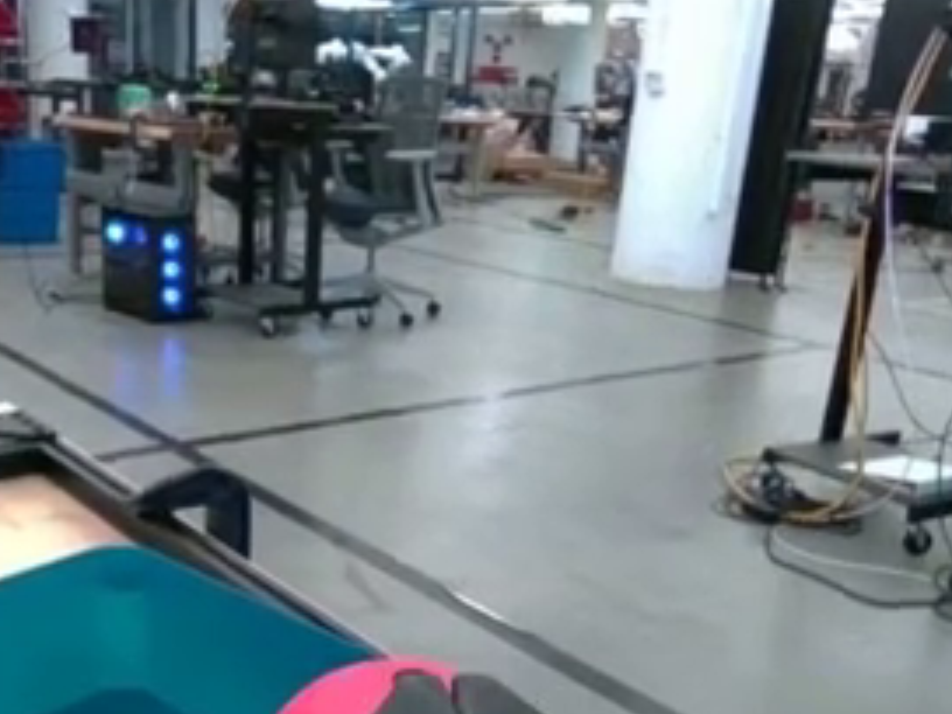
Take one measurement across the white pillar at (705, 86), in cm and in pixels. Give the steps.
Real span ≈ 53.3 cm
Endpoints: (642, 76), (753, 94)
Span in pixels = √((753 - 642)² + (94 - 76)²) = 112 px
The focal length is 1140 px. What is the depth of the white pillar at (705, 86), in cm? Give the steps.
Depth = focal length × real span / span in pixels = 1140 × 53.3 / 112 = 542.5 cm
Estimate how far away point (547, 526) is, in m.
3.028
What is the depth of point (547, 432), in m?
3.794
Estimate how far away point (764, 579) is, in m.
2.803
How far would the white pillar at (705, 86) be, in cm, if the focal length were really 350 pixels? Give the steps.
Depth = focal length × real span / span in pixels = 350 × 53.3 / 112 = 166.6 cm
